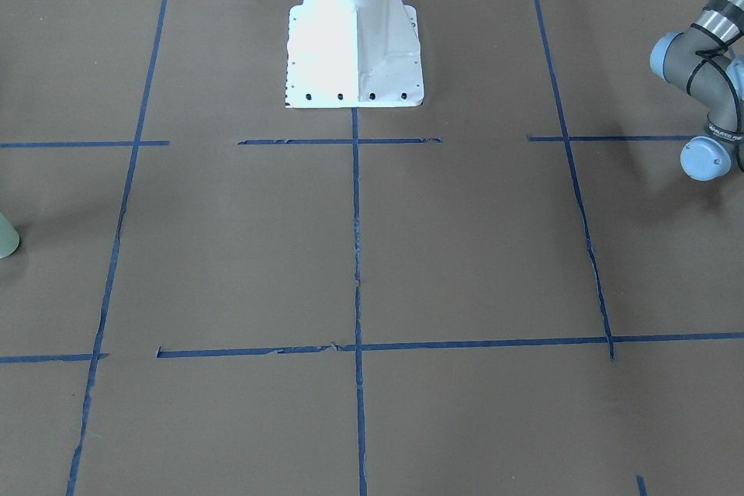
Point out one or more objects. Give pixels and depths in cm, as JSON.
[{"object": "white pedestal column with base", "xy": [340, 53], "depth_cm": 99.5}]
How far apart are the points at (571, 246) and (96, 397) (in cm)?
79.0
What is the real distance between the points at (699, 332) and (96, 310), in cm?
96.7
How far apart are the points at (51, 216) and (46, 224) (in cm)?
1.8
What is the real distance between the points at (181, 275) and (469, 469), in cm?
54.5
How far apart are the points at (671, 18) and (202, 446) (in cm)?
127.4
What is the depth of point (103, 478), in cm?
74.6
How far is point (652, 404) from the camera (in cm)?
81.7
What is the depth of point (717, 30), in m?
0.870
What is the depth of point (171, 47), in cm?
107.2
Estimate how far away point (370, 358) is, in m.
0.828
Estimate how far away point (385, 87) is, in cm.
103.3
